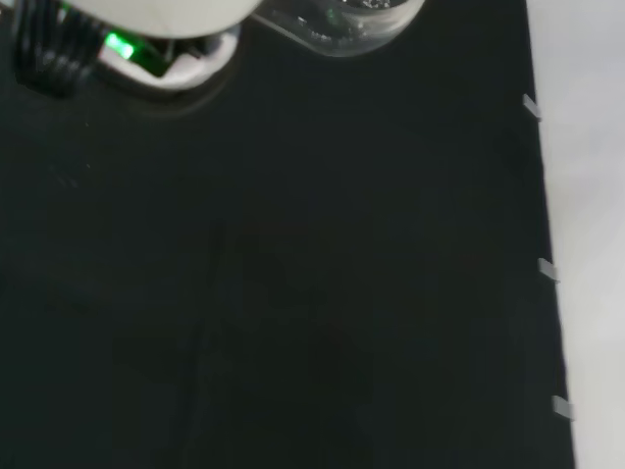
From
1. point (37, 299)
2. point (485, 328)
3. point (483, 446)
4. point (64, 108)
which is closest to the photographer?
point (37, 299)

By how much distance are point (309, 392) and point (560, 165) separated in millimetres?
568

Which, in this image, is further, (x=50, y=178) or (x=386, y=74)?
(x=386, y=74)

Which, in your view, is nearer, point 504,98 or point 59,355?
point 59,355

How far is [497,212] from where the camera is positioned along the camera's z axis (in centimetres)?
72.2

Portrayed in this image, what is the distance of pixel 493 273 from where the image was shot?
0.675 metres

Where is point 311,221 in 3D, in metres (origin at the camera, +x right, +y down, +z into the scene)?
(-0.001, -0.010, 0.485)

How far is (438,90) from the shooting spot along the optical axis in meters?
0.702

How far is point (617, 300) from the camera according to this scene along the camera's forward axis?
28.25 inches

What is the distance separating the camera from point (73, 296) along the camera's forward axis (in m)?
0.331

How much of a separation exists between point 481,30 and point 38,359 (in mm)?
721

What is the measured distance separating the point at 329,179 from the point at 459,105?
0.284m

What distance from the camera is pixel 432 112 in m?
0.678

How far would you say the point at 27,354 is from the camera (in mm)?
306

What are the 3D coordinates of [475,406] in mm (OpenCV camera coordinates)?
(150, 158, 575)

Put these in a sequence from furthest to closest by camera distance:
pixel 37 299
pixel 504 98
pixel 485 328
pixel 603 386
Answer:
pixel 504 98 > pixel 603 386 > pixel 485 328 > pixel 37 299

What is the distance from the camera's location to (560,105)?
879 mm

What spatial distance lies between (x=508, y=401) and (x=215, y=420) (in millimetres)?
356

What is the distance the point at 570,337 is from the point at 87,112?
24.00 inches

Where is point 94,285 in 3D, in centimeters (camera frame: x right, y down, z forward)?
(-11.9, 2.8, 34.1)

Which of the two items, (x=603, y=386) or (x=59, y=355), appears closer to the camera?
(x=59, y=355)

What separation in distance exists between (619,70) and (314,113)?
0.508m

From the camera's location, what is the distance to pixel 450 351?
0.572m
